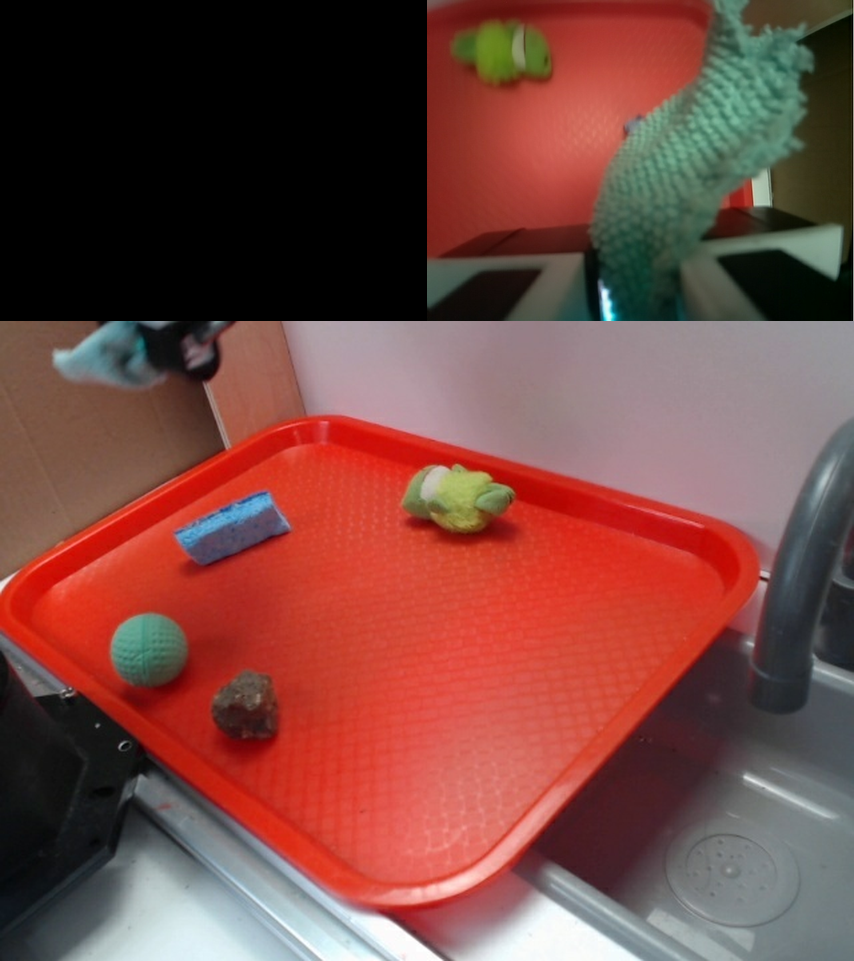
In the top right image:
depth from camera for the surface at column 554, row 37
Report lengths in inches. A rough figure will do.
It's roughly 7 inches from the lens.

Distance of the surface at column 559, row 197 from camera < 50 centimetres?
yes

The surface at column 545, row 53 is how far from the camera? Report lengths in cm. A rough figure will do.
Looks like 18 centimetres.

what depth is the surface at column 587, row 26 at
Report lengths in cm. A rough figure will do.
Around 19 centimetres.

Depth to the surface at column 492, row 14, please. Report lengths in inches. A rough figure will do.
7 inches or so.

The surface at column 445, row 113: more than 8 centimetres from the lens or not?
yes

